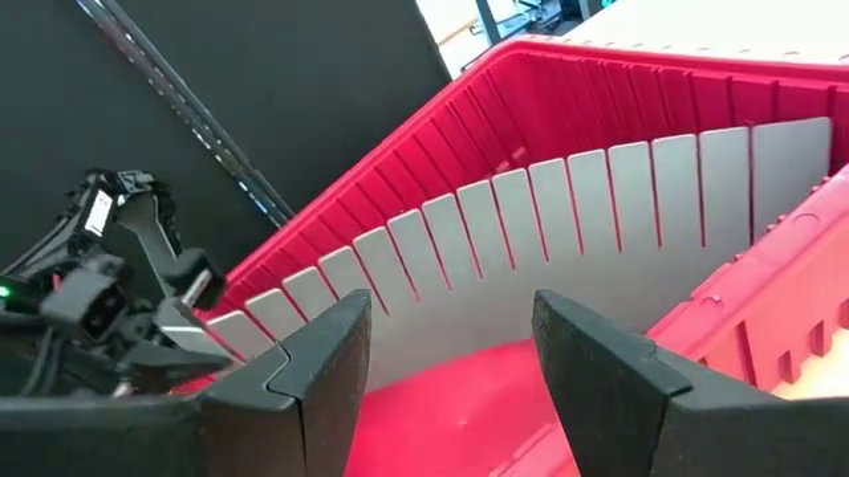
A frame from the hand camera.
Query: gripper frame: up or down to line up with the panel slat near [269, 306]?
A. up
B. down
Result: B.
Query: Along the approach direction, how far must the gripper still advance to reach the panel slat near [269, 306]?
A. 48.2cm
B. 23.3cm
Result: B.
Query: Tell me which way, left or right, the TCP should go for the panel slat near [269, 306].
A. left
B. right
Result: A.
